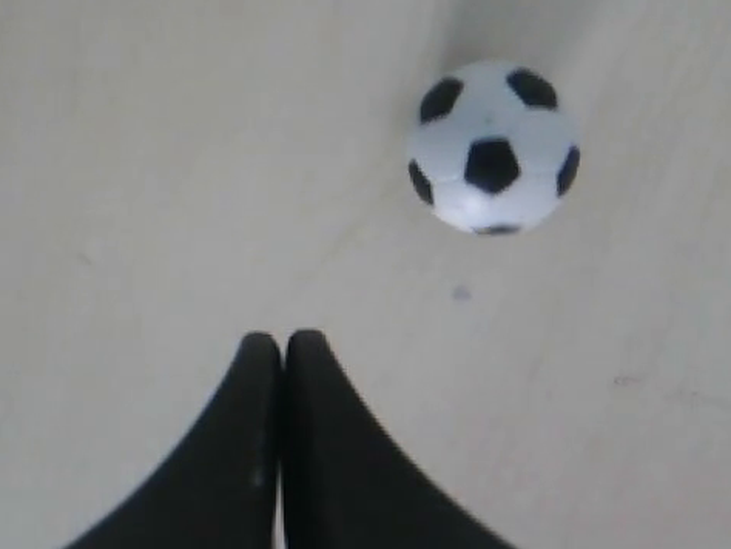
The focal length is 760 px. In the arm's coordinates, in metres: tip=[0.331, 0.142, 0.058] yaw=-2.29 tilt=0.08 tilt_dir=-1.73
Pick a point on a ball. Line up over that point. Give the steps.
Ball: pixel (491, 147)
Going straight down, the gripper lands at: (267, 236)
Offset right in the picture ≈ 0.040 m
Offset up in the picture ≈ 0.032 m
Picture right, in the arm's axes = (cos(yaw), sin(yaw)) = (cos(-2.29), sin(-2.29)) = (-0.659, -0.752)
Picture up, in the arm's axes = (-sin(yaw), cos(yaw)) = (0.752, -0.659)
Move = offset right × picture right + offset up × picture up = 0.040 × (-0.659, -0.752) + 0.032 × (0.752, -0.659) = (-0.002, -0.051) m
Goal = tip + move = (0.331, 0.142) + (-0.002, -0.051) = (0.329, 0.091) m
Distance to move = √((-0.002)² + (-0.051)²) = 0.051 m
Lined up to begin with (within 0.02 m)? 0.051 ≥ 0.02, so no
